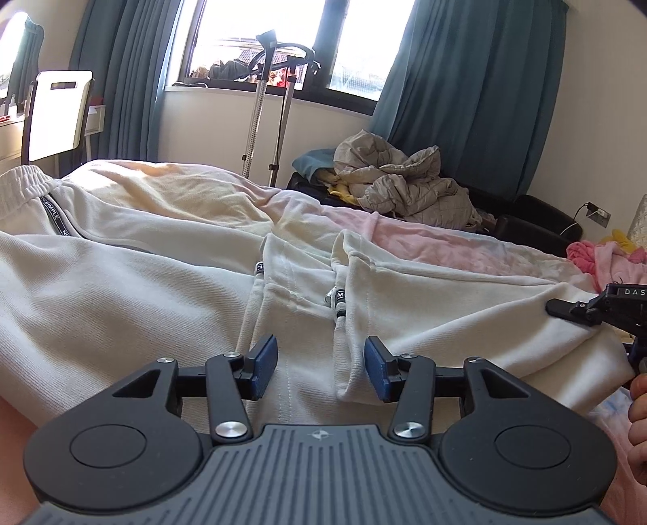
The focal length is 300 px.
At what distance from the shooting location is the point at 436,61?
128.1 centimetres

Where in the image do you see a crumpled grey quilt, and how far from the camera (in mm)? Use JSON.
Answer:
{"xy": [404, 186], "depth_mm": 1172}

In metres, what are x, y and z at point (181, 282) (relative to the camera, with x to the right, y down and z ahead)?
(-0.089, 0.008, 0.180)

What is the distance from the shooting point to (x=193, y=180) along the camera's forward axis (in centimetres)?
40.0

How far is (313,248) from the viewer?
37.3 cm

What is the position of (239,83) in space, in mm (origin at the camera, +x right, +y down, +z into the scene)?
(-445, -1030, 1399)

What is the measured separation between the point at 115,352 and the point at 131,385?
0.241 feet

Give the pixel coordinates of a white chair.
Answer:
(56, 113)

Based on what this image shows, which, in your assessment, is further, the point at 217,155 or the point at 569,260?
the point at 217,155

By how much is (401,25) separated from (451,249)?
168.2cm

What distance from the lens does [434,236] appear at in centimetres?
55.5

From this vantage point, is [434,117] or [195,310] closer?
[195,310]

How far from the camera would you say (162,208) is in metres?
0.34

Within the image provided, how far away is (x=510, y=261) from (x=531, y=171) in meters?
1.65

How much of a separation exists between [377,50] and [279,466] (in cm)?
196.0

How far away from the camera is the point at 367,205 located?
3.803 feet

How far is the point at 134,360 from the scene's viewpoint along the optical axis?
130mm

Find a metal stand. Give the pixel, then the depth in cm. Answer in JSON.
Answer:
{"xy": [286, 110], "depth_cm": 113.2}

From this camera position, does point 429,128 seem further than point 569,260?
Yes

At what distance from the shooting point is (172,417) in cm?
6.1
